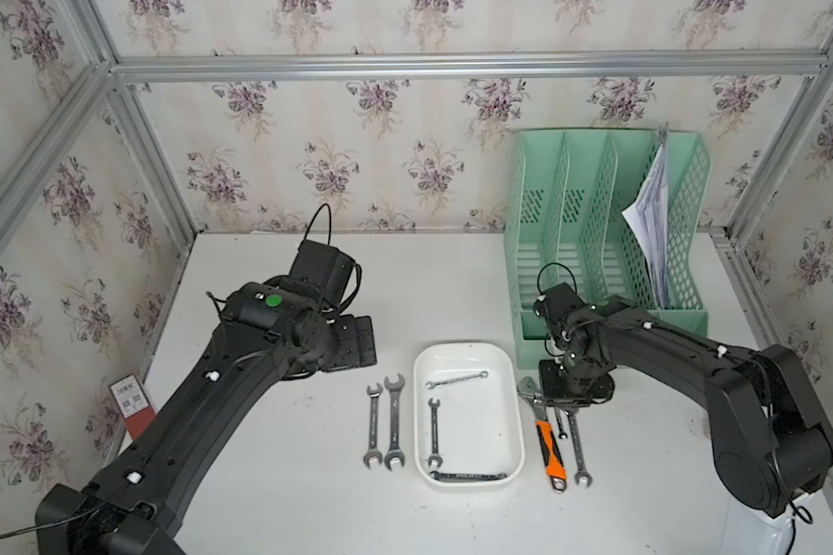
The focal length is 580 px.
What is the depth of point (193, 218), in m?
1.234
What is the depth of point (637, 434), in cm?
93.4
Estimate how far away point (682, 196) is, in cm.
108.6
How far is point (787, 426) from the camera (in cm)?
52.8
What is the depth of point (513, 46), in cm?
98.0
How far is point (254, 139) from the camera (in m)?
1.101
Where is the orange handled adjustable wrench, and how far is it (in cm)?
(554, 466), 90.2 cm
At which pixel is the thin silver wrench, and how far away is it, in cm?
(435, 458), 90.4 cm
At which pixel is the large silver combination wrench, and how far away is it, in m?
(396, 456), 0.910 m
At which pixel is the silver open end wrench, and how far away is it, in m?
(582, 474), 0.894 m
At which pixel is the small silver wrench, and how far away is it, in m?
(373, 453), 0.915 m
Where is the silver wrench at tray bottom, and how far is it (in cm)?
(441, 476), 88.9 cm
